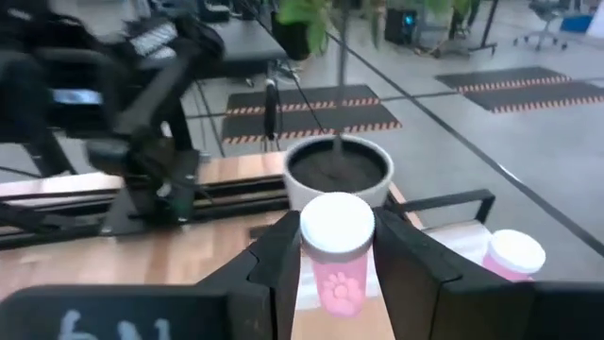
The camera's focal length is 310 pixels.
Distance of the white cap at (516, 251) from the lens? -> The white cap at (516, 251) has a depth from the camera of 16.9 cm.
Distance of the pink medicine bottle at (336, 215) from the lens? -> The pink medicine bottle at (336, 215) has a depth from the camera of 11.4 cm.
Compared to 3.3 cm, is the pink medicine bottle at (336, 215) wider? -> No.
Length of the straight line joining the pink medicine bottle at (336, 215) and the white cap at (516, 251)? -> From the pink medicine bottle at (336, 215) to the white cap at (516, 251) it is 12.3 cm.
